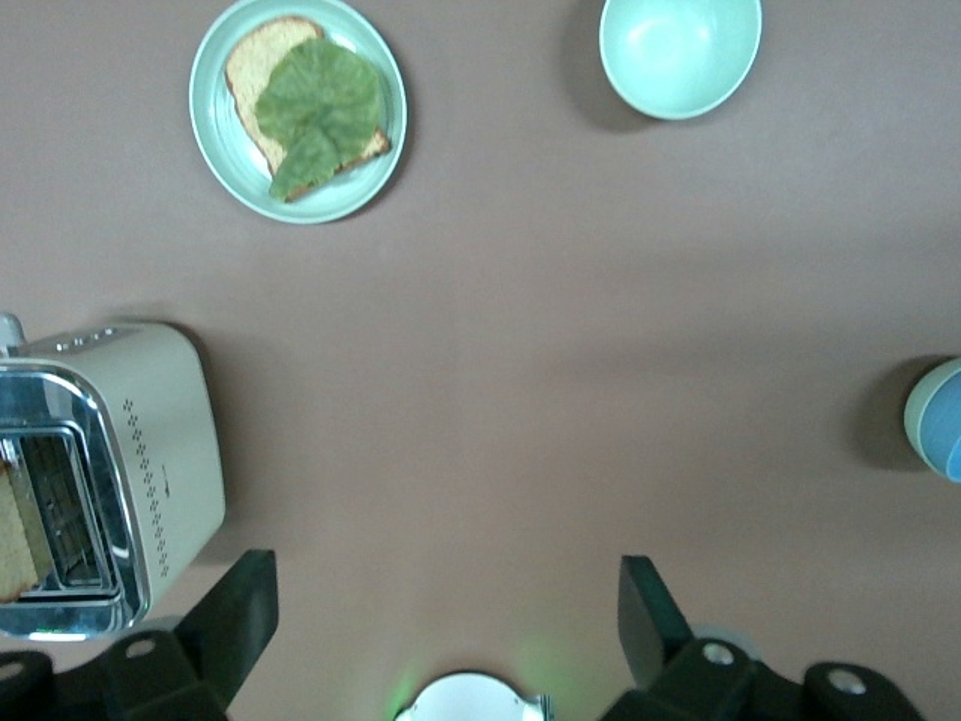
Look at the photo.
Seen from the wrist camera, the toaster is offset from the fingertips by 28.6 cm to the left.
Ignoring sideways offset, the toaster is ahead of the fingertips along the tool axis by 28.8 cm.
